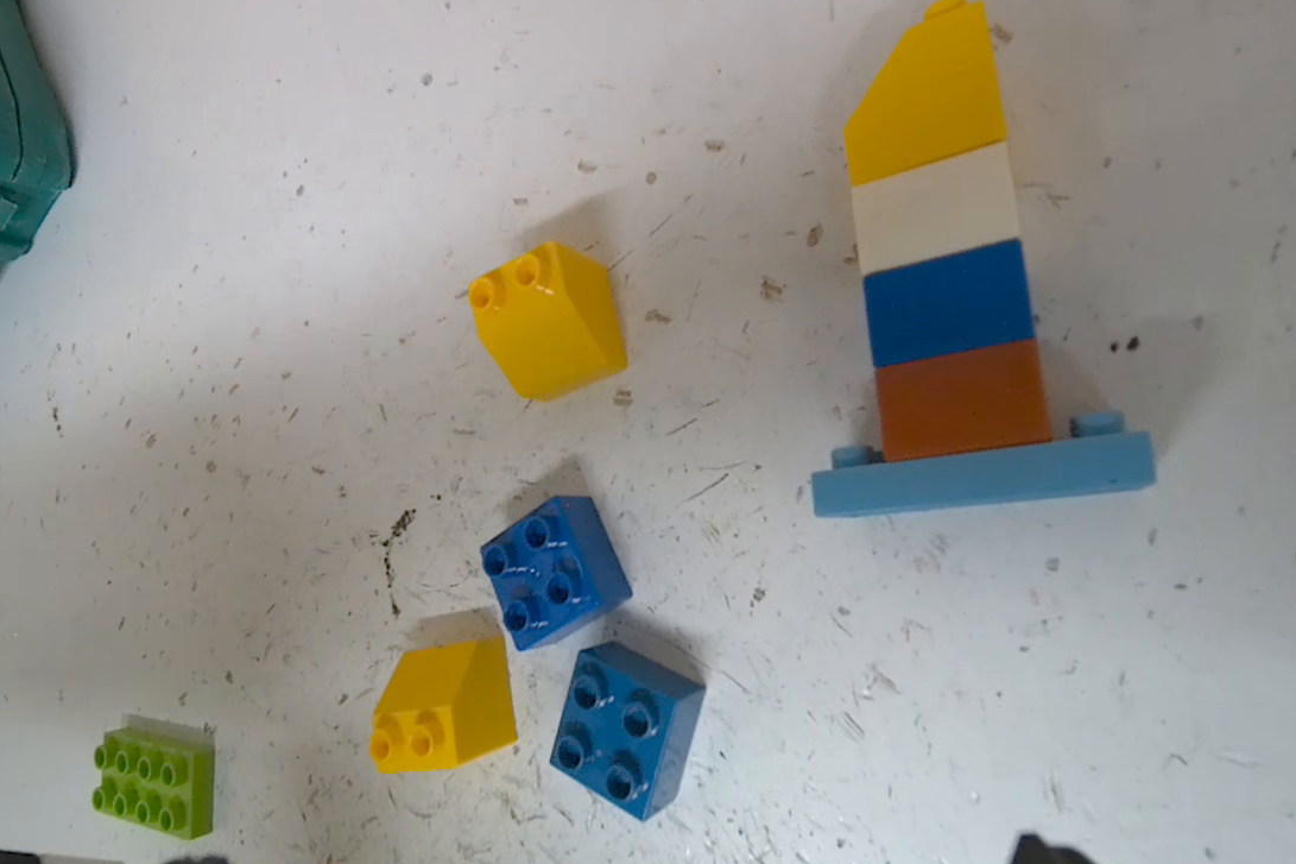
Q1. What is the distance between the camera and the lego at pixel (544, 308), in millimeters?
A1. The camera is separated from the lego at pixel (544, 308) by 223 millimeters.

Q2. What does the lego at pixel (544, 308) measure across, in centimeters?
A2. The lego at pixel (544, 308) measures 3.9 centimeters across.

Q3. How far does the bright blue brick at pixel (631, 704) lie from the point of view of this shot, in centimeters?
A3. The depth of the bright blue brick at pixel (631, 704) is 20.7 centimeters.

